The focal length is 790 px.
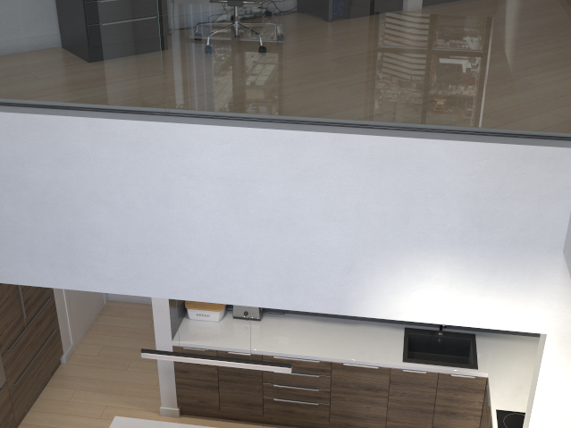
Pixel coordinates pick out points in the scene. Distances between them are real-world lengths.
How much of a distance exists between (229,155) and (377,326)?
11.6 ft

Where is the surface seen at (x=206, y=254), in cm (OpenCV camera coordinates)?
(-43, 22, 429)

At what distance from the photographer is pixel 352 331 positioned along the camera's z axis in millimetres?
7027

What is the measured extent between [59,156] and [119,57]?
0.63 m

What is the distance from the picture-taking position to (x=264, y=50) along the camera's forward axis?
3841 mm

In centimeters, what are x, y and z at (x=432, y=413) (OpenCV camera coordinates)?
(126, 172, 676)

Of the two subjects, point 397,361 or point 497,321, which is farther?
point 397,361

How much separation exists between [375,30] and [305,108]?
51 cm

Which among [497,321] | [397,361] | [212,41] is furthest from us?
[397,361]

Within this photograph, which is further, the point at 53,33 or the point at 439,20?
the point at 53,33

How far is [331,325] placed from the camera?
23.3 ft

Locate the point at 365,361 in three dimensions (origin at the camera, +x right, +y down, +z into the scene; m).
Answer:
(0.67, 1.24, 6.63)

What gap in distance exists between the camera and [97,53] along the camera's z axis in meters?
3.99

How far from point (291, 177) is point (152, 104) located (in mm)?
802

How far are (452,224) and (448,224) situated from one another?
2cm

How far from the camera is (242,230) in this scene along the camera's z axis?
4184 millimetres

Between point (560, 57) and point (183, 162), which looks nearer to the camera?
point (560, 57)

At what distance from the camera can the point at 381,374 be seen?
667 cm

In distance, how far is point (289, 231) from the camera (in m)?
4.14

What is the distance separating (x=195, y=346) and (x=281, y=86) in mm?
3527

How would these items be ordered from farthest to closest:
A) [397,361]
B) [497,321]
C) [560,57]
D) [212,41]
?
1. [397,361]
2. [497,321]
3. [212,41]
4. [560,57]

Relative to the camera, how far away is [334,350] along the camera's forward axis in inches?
266

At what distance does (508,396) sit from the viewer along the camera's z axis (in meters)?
6.23
